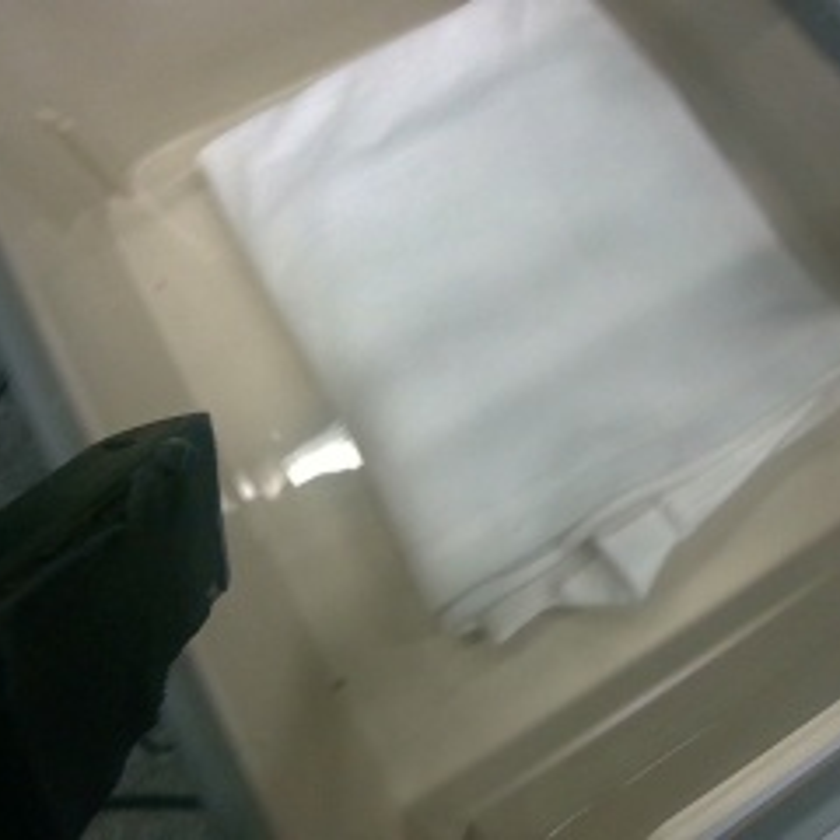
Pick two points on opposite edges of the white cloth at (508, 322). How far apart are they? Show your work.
Real span ≈ 12.8 cm
Endpoints: (339, 411), (746, 198)
Span in pixels = sqrt((746 - 339)^2 + (411 - 198)^2) = 459 px
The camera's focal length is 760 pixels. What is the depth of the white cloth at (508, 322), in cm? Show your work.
Distance = focal length * real span / span in pixels = 760 * 12.8 / 459 = 21.2 cm
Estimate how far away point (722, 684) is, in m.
0.21
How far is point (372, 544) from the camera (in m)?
0.22
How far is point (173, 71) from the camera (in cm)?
23.8
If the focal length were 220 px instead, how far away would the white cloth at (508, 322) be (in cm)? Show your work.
Distance = focal length * real span / span in pixels = 220 * 12.8 / 459 = 6.1 cm
